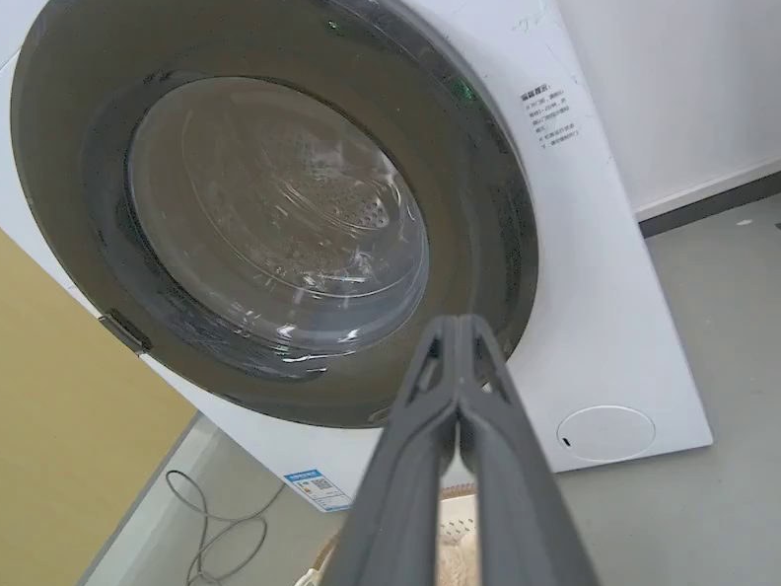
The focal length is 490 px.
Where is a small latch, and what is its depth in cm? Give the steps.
Pixel: (115, 322)
Opposite edges: (106, 314), (146, 351)
Span in the image = √((146 − 106)² + (351 − 314)²) = 54 px
Real span ≈ 5.8 cm
Distance = focal length × real span / span in the image = 490 × 5.8 / 54 = 52.6 cm
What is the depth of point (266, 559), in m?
0.841
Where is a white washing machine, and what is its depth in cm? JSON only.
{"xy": [273, 136], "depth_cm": 45.0}
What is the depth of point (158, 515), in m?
1.108
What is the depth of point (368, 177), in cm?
46.7
